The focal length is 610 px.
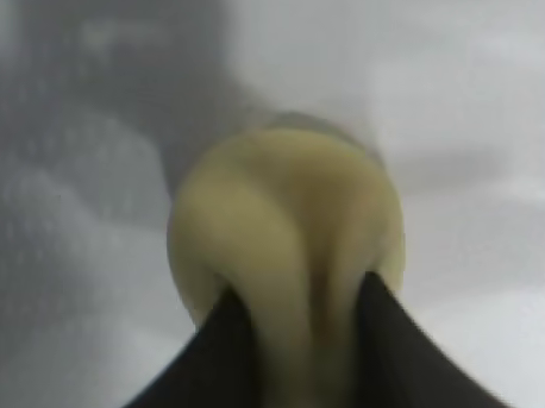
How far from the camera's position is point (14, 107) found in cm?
14.0

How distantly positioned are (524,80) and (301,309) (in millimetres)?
69

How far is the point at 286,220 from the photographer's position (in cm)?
11.3

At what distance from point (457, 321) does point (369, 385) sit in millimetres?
62

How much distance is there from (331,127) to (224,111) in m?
0.024

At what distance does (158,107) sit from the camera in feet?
0.449

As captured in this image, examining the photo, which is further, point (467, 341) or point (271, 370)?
point (467, 341)

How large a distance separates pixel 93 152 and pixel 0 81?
25 millimetres

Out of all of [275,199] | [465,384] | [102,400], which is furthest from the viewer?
[102,400]

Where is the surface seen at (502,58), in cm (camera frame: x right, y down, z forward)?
(4.9, -3.1, 12.8)

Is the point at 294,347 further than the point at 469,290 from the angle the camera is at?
No

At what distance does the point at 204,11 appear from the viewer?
0.131 metres

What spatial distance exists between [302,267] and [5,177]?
0.254 feet

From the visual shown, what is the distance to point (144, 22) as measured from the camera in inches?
5.17

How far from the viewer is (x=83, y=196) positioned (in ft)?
0.472

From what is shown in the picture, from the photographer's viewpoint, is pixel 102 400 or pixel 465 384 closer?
pixel 465 384

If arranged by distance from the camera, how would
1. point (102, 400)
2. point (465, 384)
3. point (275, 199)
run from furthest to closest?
point (102, 400) > point (275, 199) > point (465, 384)

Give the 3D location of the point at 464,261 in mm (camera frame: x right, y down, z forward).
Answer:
(45, 13, 143)

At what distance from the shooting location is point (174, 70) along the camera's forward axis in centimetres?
13.5

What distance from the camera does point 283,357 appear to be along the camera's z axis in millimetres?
108

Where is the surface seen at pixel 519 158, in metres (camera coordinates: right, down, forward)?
(0.054, -0.010, 0.134)

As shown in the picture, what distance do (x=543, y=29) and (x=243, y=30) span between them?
0.206 feet

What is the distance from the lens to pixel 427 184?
138 millimetres
